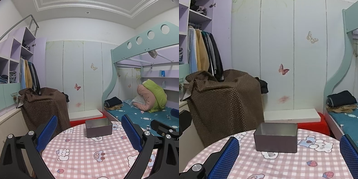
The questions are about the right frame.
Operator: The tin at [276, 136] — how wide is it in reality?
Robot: roughly 14.2 centimetres
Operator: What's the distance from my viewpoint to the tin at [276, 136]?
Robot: roughly 43.9 centimetres
